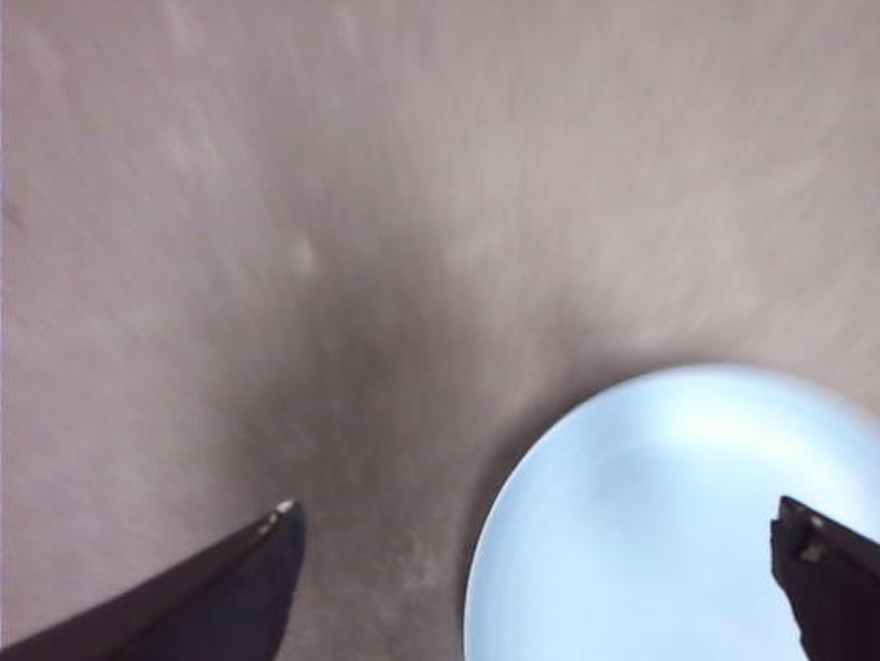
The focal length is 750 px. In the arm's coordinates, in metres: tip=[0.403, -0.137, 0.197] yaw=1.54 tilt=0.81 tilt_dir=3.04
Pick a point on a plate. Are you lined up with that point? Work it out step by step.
Plate: at (631, 632)
Where the gripper would land if lowered straight down: (507, 641)
Gap right in the image ≈ 0.050 m
Gap up in the image ≈ 0.005 m
Image right, in the arm's axes = (cos(yaw), sin(yaw)) = (cos(1.54), sin(1.54)) = (0.031, 1.000)
Image up, in the arm's axes = (-sin(yaw), cos(yaw)) = (-1.000, 0.031)
Move = gap right · image right + gap up · image up = 0.050 · (0.031, 1.000) + 0.005 · (-1.000, 0.031) = (-0.003, 0.050) m
New position = tip + move = (0.403, -0.137) + (-0.003, 0.050) = (0.400, -0.087) m
Distance to move = √((-0.003)² + 0.050²) = 0.050 m
Lined up (within 0.02 m)? 0.050 ≥ 0.02, so no
